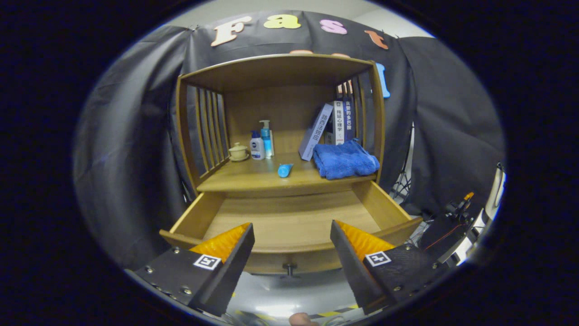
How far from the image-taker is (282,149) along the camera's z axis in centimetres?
69.6

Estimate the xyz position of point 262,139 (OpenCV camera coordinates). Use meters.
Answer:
(-0.128, -0.143, 0.600)

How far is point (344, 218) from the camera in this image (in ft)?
1.292

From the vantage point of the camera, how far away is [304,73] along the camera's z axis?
40.6 centimetres

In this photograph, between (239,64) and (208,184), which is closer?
(239,64)

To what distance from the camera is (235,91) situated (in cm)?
55.1

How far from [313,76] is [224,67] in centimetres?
32.4

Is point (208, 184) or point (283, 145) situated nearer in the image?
point (208, 184)

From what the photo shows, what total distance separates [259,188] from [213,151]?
293 mm

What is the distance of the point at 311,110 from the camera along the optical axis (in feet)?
2.078

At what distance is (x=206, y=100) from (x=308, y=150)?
1.446 feet

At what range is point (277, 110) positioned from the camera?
62.4 cm

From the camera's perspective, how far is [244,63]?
10.84 inches

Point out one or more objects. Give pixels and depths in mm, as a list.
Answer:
- drawer [289,217]: 419 mm
- little cream lidded cup [238,151]: 584 mm
- worktop [253,179]: 421 mm
- folded blue towel [344,159]: 374 mm
- taller blue pump bottle [266,138]: 600 mm
- blue tube [285,170]: 414 mm

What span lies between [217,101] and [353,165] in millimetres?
584

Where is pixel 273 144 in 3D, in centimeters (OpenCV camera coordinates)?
(-9.3, -13.1, 68.2)

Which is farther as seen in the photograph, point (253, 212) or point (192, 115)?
point (192, 115)

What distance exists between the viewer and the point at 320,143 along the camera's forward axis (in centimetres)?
67.4
